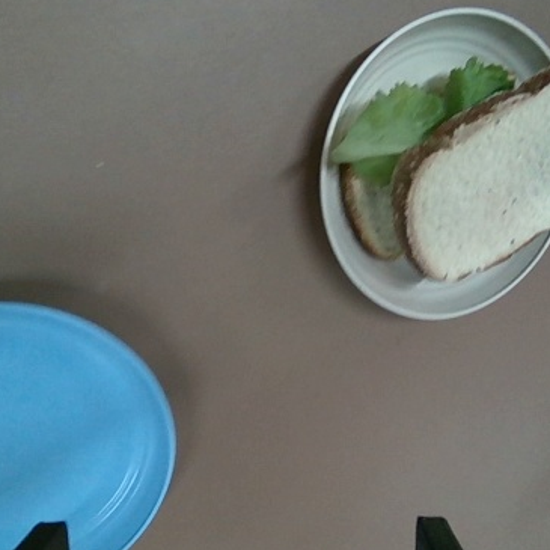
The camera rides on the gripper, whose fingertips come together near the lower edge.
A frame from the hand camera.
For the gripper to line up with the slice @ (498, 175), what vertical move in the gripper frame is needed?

up by 5.0 inches

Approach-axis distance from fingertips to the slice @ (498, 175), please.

7.8 inches

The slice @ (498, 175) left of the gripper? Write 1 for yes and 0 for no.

0

